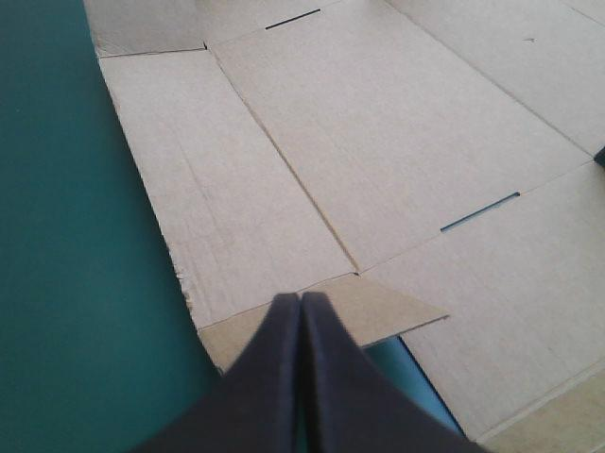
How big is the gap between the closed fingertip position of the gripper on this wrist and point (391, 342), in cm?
13.7

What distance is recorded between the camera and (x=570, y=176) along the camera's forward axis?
11.63 inches

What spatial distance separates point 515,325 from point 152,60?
353mm

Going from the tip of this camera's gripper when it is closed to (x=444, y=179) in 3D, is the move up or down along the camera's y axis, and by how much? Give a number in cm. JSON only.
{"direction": "up", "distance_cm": 4.7}

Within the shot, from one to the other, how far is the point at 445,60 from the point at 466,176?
0.121m

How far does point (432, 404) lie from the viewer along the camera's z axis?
0.223 metres

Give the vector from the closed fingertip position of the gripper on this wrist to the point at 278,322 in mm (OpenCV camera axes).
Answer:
(-6, -6, -22)

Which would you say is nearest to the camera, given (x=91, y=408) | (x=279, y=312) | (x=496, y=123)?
(x=279, y=312)

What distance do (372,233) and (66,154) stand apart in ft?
0.779

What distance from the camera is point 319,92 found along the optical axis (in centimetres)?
36.9

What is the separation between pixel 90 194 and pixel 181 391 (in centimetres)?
15.8

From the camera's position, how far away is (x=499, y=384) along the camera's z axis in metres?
0.225

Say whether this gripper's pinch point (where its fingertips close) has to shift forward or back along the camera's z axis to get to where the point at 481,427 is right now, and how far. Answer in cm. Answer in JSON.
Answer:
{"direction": "forward", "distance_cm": 9.5}

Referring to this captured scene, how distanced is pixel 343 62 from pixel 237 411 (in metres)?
0.355

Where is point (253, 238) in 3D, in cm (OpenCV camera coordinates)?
(-2.8, 2.2, 29.0)

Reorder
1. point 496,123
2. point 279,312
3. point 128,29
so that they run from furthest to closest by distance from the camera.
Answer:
1. point 128,29
2. point 496,123
3. point 279,312

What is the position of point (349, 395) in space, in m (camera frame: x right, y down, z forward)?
(0.008, 0.030, 0.073)

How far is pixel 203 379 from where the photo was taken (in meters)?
0.240

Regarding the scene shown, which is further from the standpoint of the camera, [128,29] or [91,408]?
[128,29]

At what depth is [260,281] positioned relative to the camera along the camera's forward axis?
0.888 ft

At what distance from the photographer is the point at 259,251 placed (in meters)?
0.284

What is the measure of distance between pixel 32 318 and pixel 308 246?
0.164 meters

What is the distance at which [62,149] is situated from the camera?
0.359m

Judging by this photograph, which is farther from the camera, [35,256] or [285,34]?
[285,34]

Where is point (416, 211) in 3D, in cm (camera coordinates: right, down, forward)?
(7.3, 0.5, 29.1)

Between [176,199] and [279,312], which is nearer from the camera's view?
[279,312]

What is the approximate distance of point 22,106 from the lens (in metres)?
0.395
